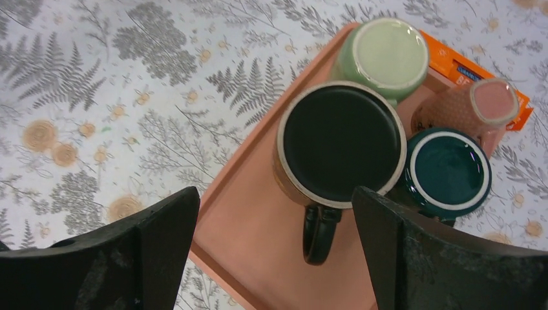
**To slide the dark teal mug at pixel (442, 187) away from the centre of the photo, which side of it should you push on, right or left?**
left

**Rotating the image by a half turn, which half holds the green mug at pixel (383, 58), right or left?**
left

